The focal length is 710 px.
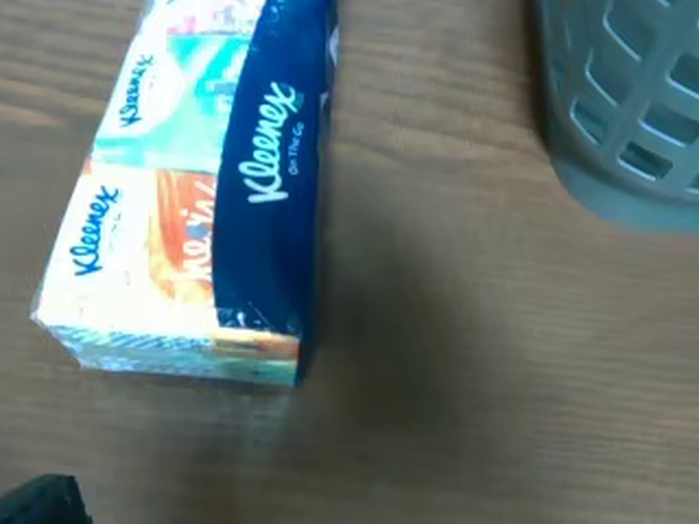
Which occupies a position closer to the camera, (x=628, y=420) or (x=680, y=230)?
(x=628, y=420)

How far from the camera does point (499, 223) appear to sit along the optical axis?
0.952 feet

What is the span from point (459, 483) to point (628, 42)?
155mm

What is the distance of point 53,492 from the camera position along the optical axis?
0.091m

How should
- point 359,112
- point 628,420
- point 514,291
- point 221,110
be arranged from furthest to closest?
point 359,112, point 514,291, point 628,420, point 221,110

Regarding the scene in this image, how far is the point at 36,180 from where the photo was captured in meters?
0.283

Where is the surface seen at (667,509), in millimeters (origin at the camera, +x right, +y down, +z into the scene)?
(111, 86, 238)

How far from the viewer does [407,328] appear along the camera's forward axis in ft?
0.867

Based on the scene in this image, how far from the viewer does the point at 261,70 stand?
0.780ft

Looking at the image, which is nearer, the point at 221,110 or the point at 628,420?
the point at 221,110

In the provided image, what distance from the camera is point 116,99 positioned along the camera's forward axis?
9.21 inches

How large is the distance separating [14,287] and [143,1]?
0.493ft

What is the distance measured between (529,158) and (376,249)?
0.278 ft

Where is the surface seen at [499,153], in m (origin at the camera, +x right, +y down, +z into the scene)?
(0.066, -0.047, 0.308)

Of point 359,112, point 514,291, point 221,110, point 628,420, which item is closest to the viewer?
point 221,110

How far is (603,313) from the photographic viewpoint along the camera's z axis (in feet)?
0.897

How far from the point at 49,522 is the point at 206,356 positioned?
133mm

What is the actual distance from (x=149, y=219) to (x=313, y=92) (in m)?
0.072

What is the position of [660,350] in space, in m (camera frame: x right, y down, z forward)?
(0.121, 0.034, 0.268)

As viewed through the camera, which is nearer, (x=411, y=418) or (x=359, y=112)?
(x=411, y=418)

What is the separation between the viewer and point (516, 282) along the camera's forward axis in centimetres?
27.7

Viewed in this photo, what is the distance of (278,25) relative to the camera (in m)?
0.249

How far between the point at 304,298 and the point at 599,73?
0.126m
